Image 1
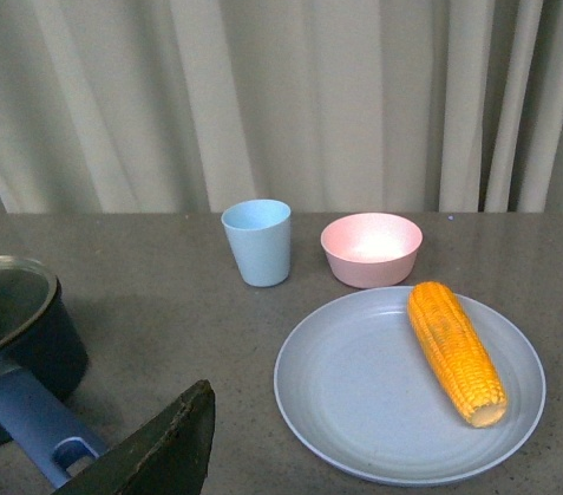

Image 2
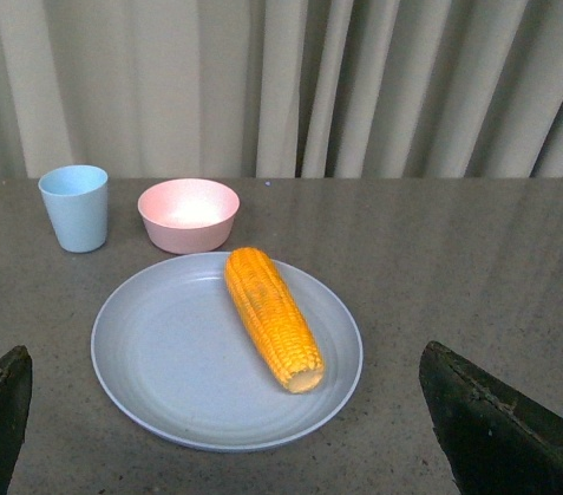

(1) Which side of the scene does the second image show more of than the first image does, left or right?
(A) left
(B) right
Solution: (B) right
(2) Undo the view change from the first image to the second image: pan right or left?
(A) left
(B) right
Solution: (A) left
